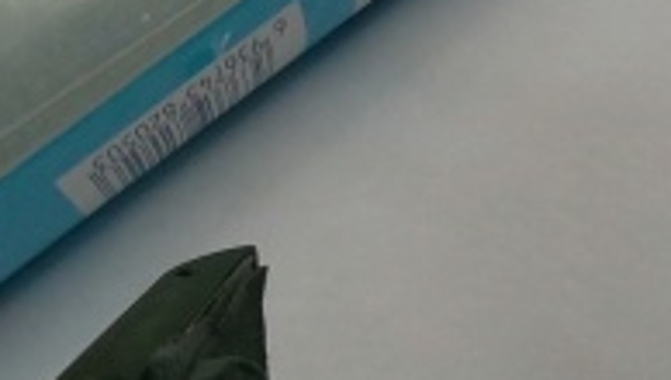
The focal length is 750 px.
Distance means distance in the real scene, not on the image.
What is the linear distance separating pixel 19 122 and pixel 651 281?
12.3 centimetres

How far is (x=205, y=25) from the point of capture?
0.514 feet

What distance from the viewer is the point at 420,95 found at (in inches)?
7.29

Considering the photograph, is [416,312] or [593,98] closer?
[416,312]

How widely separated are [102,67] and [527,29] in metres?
0.103

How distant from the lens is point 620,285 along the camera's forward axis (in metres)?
0.147

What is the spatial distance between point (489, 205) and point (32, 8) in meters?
0.094

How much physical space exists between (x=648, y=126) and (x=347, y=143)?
0.071m

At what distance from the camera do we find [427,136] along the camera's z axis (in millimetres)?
178

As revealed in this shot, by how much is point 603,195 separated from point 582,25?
5.2cm

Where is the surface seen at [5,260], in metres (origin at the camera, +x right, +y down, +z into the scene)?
(-0.063, 0.014, 0.158)

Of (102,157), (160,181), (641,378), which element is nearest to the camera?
(641,378)

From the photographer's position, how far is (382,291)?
15.7cm

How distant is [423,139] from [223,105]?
0.150ft

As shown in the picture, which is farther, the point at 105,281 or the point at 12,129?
the point at 105,281

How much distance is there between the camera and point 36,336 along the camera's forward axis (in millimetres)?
167

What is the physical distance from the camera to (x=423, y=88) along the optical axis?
0.186 m

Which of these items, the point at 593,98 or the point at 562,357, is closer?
the point at 562,357

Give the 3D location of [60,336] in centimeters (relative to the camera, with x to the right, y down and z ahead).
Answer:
(-5.6, 3.1, 16.6)

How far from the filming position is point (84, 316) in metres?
0.167

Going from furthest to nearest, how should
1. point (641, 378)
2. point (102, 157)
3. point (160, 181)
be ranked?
point (160, 181), point (102, 157), point (641, 378)

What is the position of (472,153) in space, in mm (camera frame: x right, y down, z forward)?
(32, -8, 173)

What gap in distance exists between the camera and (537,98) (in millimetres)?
179
